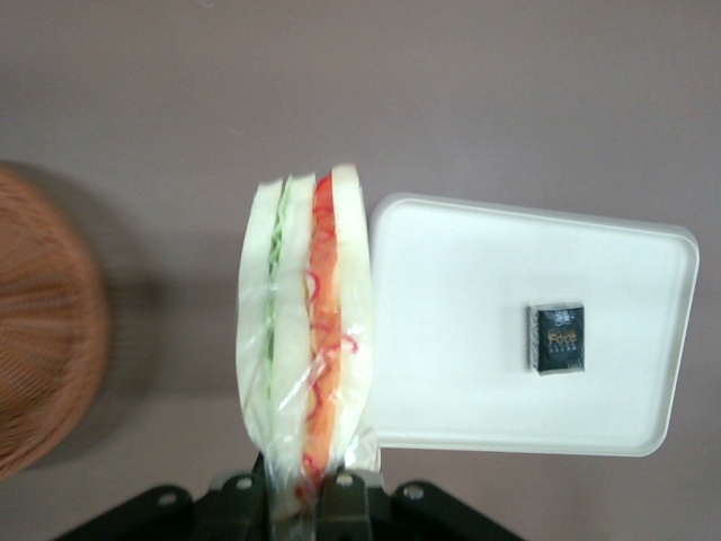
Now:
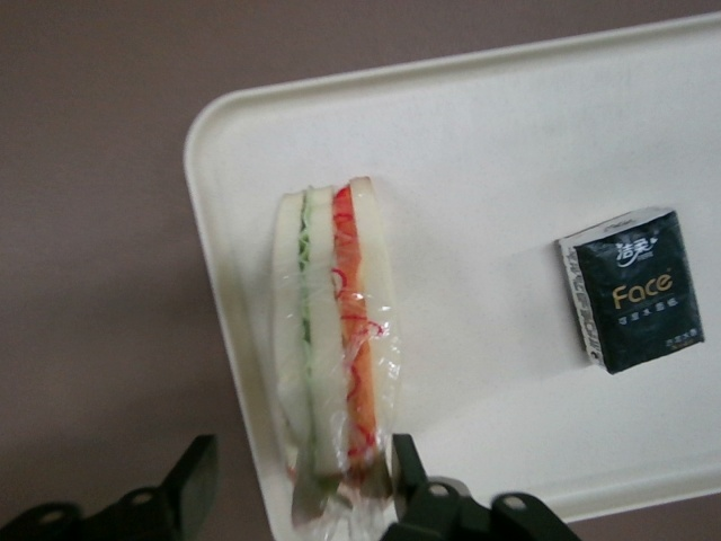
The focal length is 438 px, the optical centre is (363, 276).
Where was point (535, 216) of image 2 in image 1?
[522, 291]
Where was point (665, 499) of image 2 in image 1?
[547, 453]
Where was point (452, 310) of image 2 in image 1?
[472, 326]
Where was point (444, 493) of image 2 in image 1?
on the gripper
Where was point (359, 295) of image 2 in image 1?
moved
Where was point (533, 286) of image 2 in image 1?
[513, 325]
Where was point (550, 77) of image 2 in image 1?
[545, 230]
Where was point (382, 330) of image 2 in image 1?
moved
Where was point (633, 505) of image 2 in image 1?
[532, 452]
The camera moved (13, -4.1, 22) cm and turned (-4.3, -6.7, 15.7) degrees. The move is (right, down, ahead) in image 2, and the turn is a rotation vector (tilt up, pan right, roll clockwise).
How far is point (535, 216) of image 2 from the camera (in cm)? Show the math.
Match in image 1: (522, 291)
Lens distortion: small
Corrected for the turn = (522, 291) rotated by (4.3, 6.7, -15.7) degrees = (576, 205)
Parallax in x = 576 − 535 = 41 px
Pixels from centre = 576 − 363 = 213 px
Depth = (focal length × move right − pixels from centre × move ahead) ÷ parallax = (438 × 13 − 213 × 22) ÷ 41 = (5694 − 4686) ÷ 41 = 1008 ÷ 41 = 24.6 cm
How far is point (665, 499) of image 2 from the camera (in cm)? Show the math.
Match in image 1: (547, 453)
Lens distortion: small
Corrected for the turn = (547, 453) rotated by (4.3, 6.7, -15.7) degrees = (644, 361)
Parallax in y = 361 − 499 = -138 px
Pixels from centre = 361 − 276 = 85 px
Depth = (focal length × move down − pixels from centre × move ahead) ÷ parallax = (438 × (-4.1) − 85 × 22) ÷ (-138) = (-1795.8 − 1870) ÷ (-138) = -3665.8 ÷ (-138) = 26.6 cm
